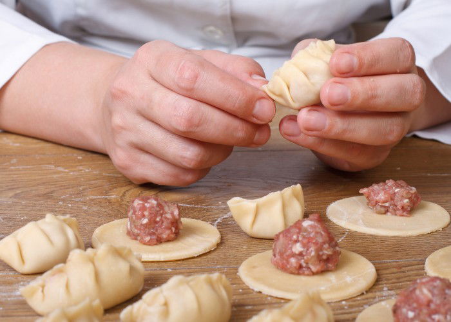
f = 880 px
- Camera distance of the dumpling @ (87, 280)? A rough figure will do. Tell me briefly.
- The dumpling @ (87, 280) appears at a camera distance of 43 cm.
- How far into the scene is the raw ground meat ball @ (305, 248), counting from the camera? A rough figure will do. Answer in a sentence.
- The distance between the lens and the raw ground meat ball @ (305, 248) is 45 cm.
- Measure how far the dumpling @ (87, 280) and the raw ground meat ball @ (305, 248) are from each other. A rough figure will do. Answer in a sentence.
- The vector from the dumpling @ (87, 280) to the raw ground meat ball @ (305, 248) has a length of 11 cm.
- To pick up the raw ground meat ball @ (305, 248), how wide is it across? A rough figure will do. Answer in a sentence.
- From the image, the width of the raw ground meat ball @ (305, 248) is estimated at 3 cm.
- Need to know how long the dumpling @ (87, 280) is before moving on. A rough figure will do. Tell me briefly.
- Along its longest axis, the dumpling @ (87, 280) measures 6 cm.
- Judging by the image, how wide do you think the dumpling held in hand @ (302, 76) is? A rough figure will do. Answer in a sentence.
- The real width of the dumpling held in hand @ (302, 76) is roughly 3 cm.
